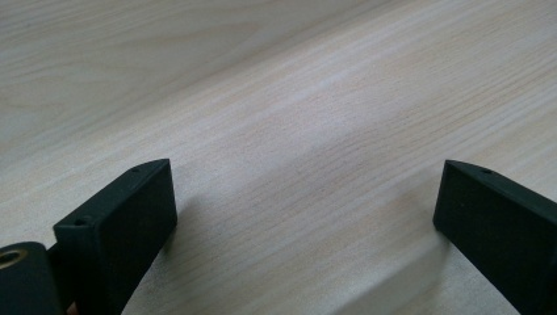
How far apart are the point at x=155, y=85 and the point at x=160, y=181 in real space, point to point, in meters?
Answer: They're about 0.099 m apart.
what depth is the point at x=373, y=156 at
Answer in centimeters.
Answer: About 14.9 cm from the camera.
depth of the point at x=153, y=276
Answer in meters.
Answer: Depth: 0.123 m.
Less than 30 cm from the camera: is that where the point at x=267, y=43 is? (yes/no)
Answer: yes
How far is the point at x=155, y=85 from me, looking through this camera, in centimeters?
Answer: 16.7 cm.
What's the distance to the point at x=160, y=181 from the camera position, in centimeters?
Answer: It's 8.9 cm away.
